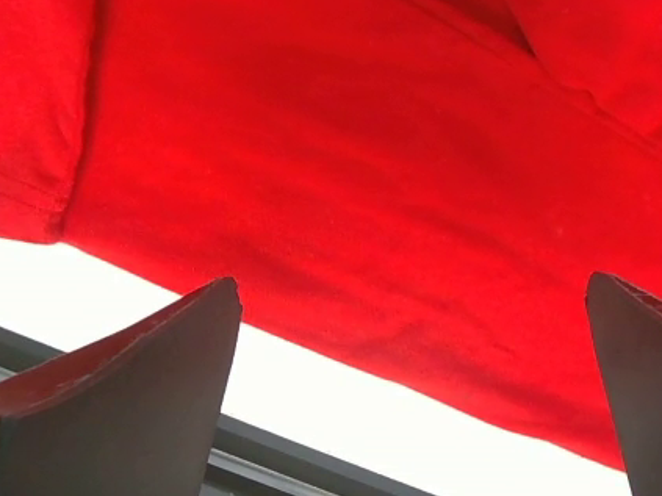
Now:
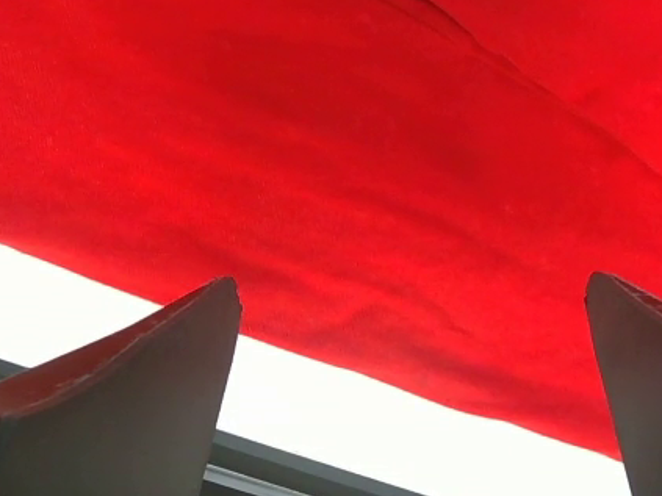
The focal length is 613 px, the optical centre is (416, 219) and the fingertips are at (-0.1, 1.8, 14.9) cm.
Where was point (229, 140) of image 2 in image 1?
[290, 153]
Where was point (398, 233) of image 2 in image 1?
[449, 251]
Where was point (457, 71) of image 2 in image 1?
[517, 95]
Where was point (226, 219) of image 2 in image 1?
[282, 230]
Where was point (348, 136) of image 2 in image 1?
[406, 154]
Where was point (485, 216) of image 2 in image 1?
[535, 237]
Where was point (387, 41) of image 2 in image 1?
[450, 64]
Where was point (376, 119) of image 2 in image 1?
[434, 139]
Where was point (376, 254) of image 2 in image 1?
[426, 270]
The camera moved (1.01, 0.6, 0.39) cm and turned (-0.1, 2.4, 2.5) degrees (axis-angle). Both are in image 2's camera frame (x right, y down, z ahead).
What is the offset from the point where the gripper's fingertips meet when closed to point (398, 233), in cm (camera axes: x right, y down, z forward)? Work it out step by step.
In image 1: (449, 251)
Lens distortion: small
Without the rotation = (449, 251) rotated by (0.1, -2.4, -2.5) degrees = (425, 249)
Disparity in x = 425 - 398 = 27 px
Pixels from centre = 425 - 416 = 9 px
Depth = (focal length × move right - pixels from centre × move ahead) / disparity = (613 × 1.01 - 9 × 0.39) / 27 = (619.13 - 3.51) / 27 = 615.62 / 27 = 22.8 cm
Right of the camera = (x - centre x) × depth / focal length = (398 - 416) × 22.8 / 613 = -0.7 cm
Down from the camera = (y - centre y) × depth / focal length = (233 - 219) × 22.8 / 613 = 0.5 cm
Offset = (right, down, depth) - fingertips = (-0.7, 0.5, 22.8) - (-0.1, 1.8, 14.9) = (-0.6, -1.3, 7.9) cm
Would the fingertips close on that exact spot? no
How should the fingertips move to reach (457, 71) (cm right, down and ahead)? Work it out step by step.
In image 1: (517, 95)
Lens distortion: small
Without the rotation = (517, 95) rotated by (0.1, -2.4, -2.5) degrees = (485, 91)
Disparity in x = 485 - 457 = 28 px
Pixels from centre = 485 - 416 = 69 px
Depth = (focal length × move right - pixels from centre × move ahead) / disparity = (613 × 1.01 - 69 × 0.39) / 28 = (619.13 - 26.91) / 28 = 592.22 / 28 = 21.2 cm
Right of the camera = (x - centre x) × depth / focal length = (457 - 416) × 21.2 / 613 = 1.4 cm
Down from the camera = (y - centre y) × depth / focal length = (71 - 219) × 21.2 / 613 = -5.1 cm
Offset = (right, down, depth) - fingertips = (1.4, -5.1, 21.2) - (-0.1, 1.8, 14.9) = (1.5, -6.9, 6.3) cm
Would the fingertips close on that exact spot? no
